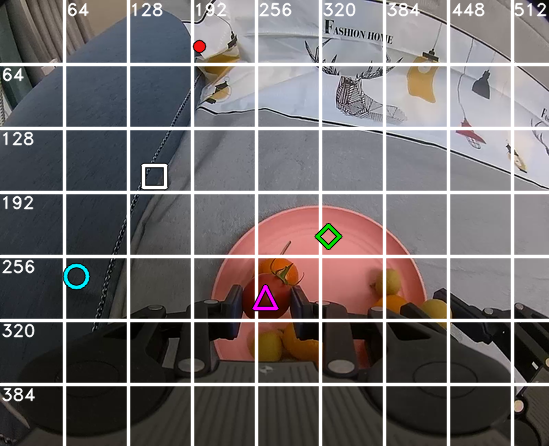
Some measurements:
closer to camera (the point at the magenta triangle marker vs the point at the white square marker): the point at the magenta triangle marker
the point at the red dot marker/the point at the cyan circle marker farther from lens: the point at the red dot marker
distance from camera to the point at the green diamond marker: 25.1 centimeters
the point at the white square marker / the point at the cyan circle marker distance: 16.0 centimeters
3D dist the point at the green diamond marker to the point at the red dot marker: 33.2 centimeters
